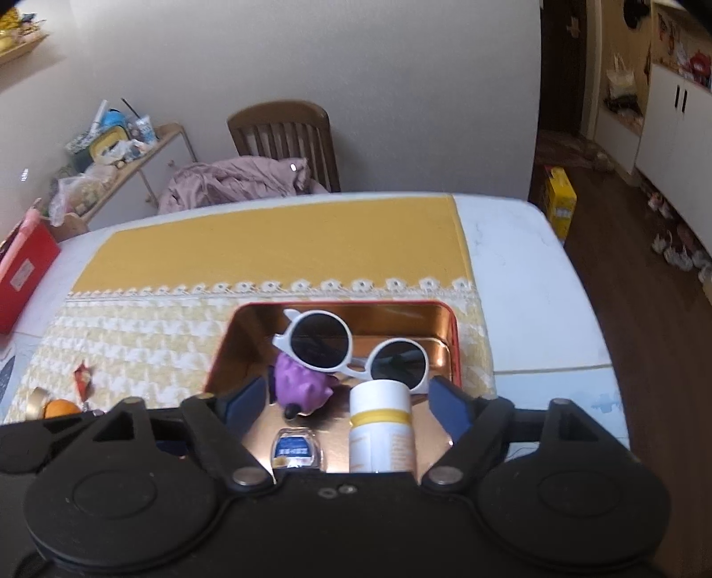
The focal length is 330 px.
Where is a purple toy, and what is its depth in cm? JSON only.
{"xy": [302, 390], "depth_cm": 23.3}
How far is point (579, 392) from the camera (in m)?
0.24
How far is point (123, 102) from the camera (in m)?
0.91
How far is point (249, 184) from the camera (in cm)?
95.7
